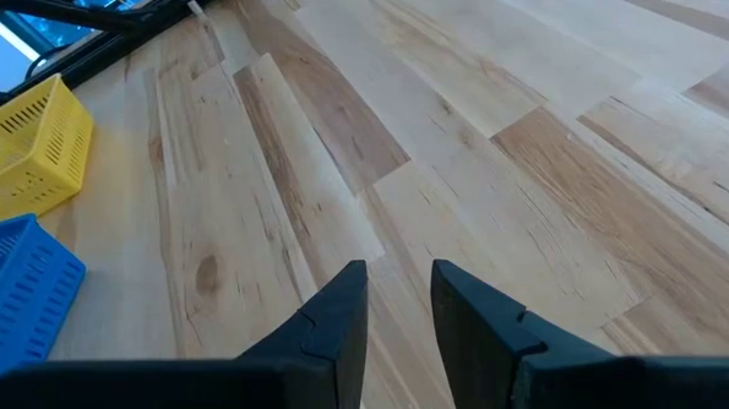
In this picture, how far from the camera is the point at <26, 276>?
Approx. 0.263 meters.
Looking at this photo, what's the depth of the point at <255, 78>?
Approx. 0.383 meters.
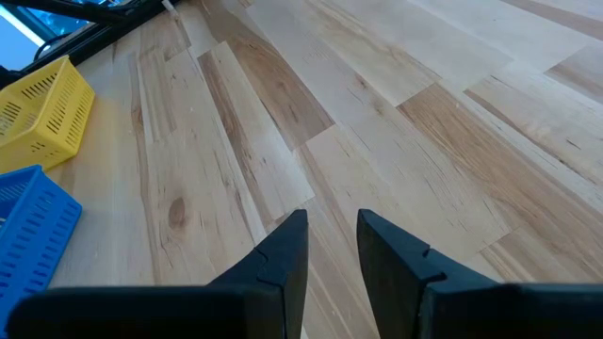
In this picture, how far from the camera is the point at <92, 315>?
Approx. 0.035 meters.
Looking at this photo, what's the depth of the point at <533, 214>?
Approx. 0.166 meters.
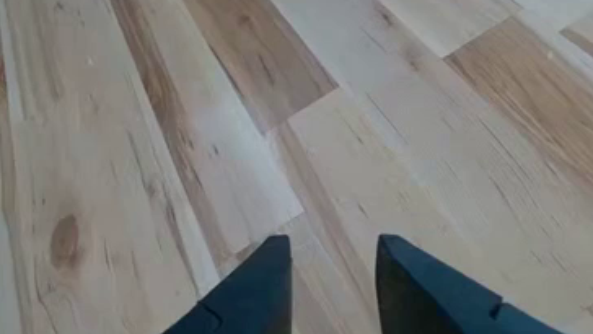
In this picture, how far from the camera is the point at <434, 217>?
Approx. 0.201 meters.
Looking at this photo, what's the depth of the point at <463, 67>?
Approx. 0.233 meters.
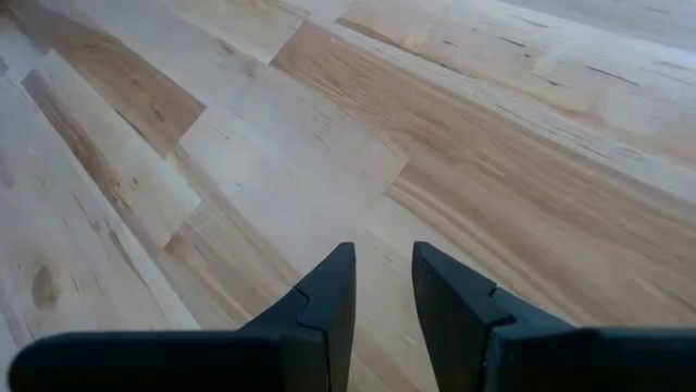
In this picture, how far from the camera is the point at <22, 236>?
Approx. 0.246 meters.
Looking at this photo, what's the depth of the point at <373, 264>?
Approx. 0.155 meters.
